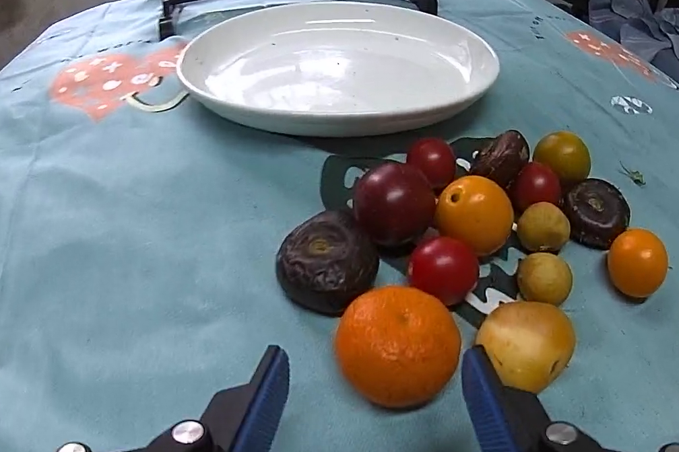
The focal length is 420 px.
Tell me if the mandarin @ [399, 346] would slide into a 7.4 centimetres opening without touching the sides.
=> Yes.
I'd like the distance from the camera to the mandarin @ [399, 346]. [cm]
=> Around 13.2 centimetres.
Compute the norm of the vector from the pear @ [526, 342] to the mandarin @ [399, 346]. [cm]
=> Around 4.5 centimetres.
